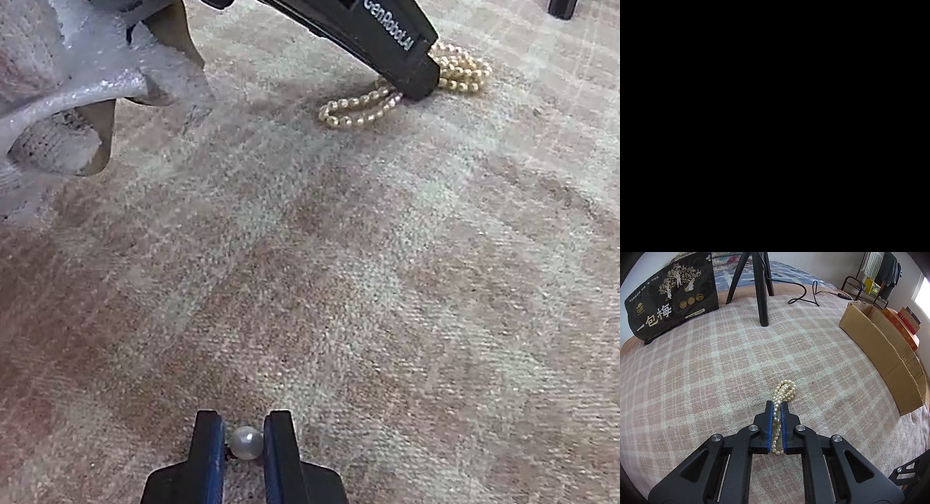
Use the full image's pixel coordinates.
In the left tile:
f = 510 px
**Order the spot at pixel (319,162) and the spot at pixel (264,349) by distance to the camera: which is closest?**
spot at pixel (264,349)

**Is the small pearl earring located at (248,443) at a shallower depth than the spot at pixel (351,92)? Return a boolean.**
True

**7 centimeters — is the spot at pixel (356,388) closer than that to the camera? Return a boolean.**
False

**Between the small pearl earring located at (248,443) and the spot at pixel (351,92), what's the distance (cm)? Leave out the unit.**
14

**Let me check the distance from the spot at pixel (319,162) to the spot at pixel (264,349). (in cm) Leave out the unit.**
7

